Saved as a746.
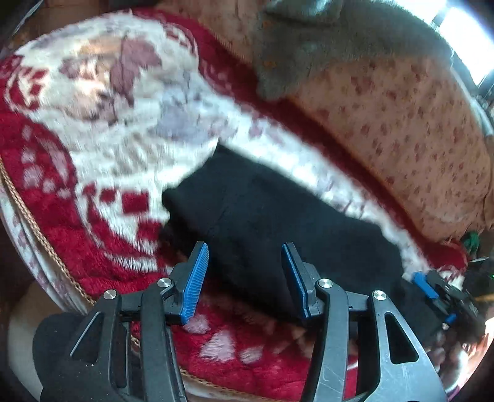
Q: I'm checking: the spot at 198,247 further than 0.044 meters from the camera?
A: yep
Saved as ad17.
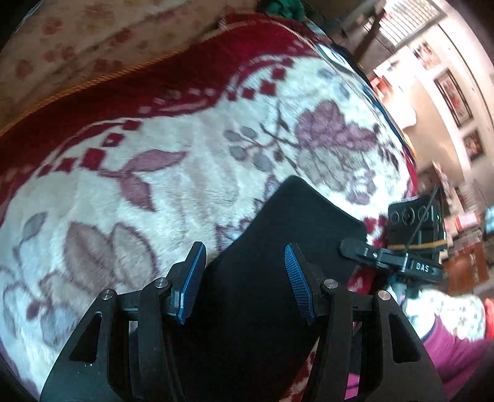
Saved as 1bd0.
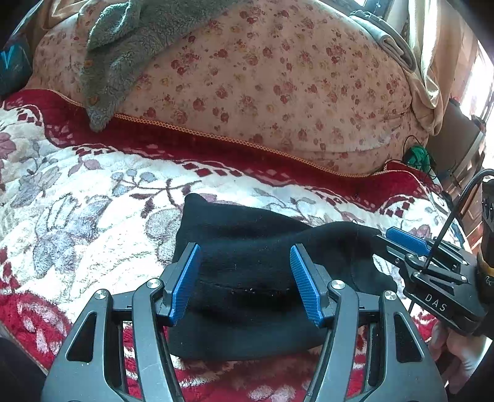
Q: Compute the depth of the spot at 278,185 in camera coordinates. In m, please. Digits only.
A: 0.370
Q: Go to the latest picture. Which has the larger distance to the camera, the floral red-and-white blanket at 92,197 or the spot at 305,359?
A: floral red-and-white blanket at 92,197
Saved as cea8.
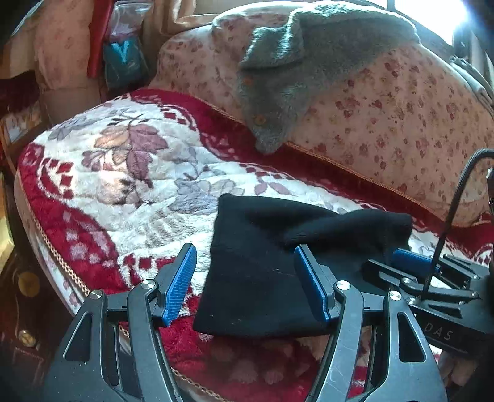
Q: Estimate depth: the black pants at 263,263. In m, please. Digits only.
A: 0.161
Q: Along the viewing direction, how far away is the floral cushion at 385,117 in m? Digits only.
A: 0.365
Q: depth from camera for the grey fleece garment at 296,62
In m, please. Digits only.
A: 0.378
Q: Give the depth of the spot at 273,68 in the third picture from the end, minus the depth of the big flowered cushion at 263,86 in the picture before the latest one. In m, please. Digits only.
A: -0.147
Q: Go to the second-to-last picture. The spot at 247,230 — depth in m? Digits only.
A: 0.175
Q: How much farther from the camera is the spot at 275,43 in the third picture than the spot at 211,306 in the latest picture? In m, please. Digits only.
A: 0.223
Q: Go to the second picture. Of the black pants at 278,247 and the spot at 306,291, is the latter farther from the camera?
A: nope
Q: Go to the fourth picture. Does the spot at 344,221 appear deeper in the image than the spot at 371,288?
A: yep
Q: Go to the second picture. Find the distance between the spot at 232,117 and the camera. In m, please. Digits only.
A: 0.251
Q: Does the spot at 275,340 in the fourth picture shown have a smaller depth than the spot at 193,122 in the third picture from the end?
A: yep
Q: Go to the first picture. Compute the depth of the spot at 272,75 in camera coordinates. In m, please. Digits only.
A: 0.346
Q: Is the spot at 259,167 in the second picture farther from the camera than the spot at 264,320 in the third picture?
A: yep
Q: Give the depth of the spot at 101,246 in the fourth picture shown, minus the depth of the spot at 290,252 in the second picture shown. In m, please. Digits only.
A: 0.100
